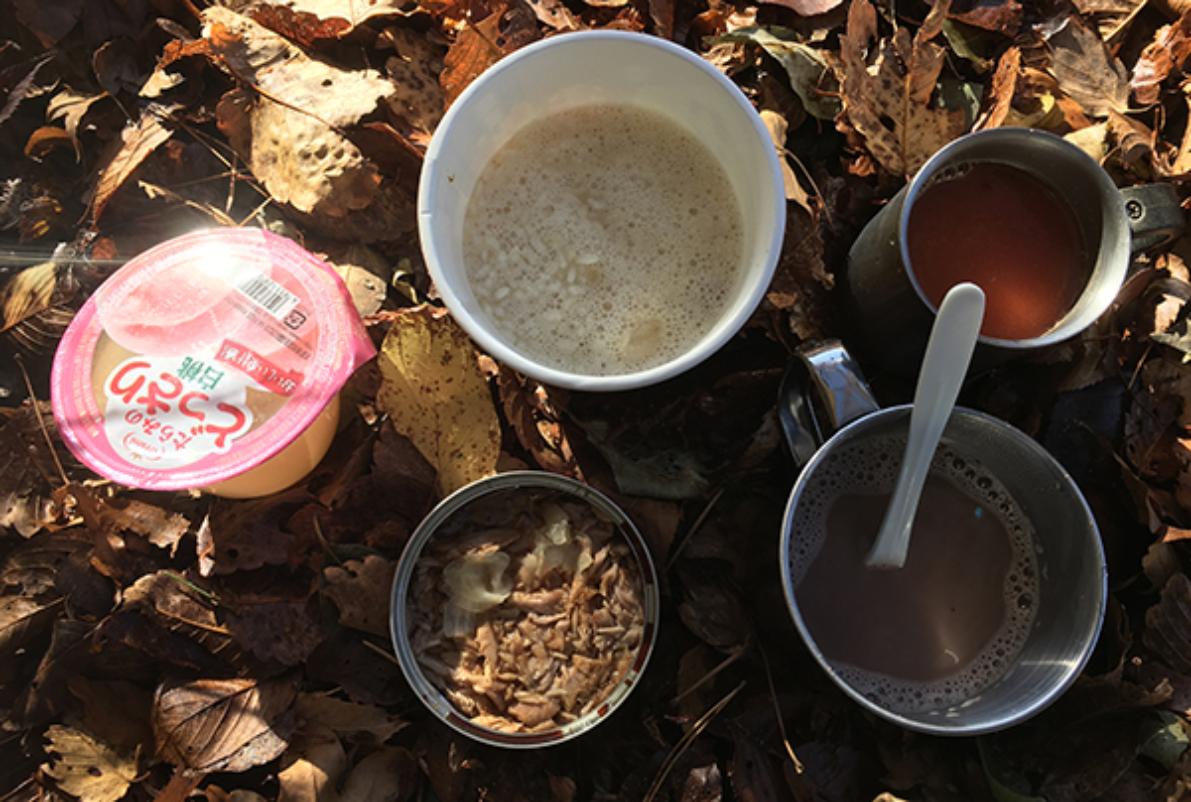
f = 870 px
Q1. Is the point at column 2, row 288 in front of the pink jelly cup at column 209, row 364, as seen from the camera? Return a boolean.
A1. False

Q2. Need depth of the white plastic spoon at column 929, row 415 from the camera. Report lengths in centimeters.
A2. 24.0 cm

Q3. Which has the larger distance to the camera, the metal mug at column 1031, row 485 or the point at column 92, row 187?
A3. The point at column 92, row 187

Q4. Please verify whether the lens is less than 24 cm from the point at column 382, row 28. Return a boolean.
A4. False

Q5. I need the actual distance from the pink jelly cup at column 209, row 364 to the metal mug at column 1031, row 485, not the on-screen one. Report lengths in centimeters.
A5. 24.3 cm

